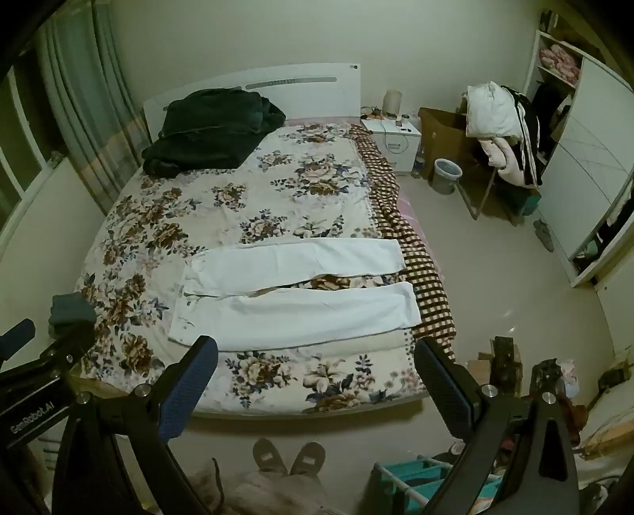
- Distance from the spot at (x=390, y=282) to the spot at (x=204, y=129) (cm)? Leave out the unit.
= 151.6
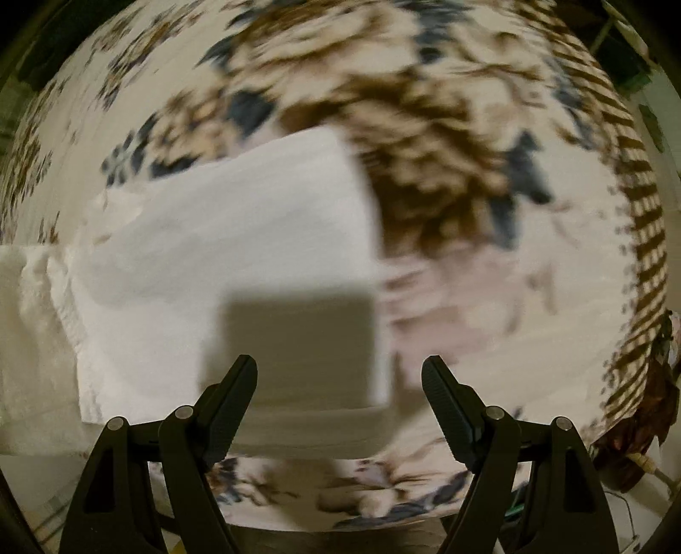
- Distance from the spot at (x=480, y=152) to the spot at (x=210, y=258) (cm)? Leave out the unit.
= 22.7
